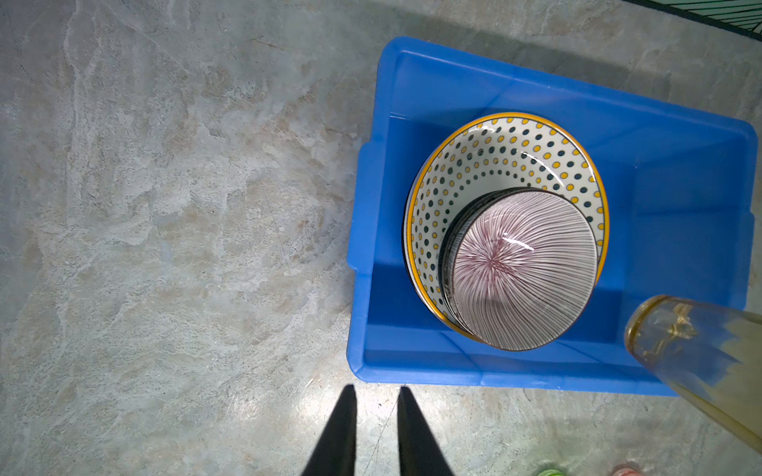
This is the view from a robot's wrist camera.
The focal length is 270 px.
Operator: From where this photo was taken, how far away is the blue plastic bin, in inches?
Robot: Estimated at 11.7 inches.
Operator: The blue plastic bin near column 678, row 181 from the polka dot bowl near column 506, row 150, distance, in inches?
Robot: The distance is about 8.1 inches.
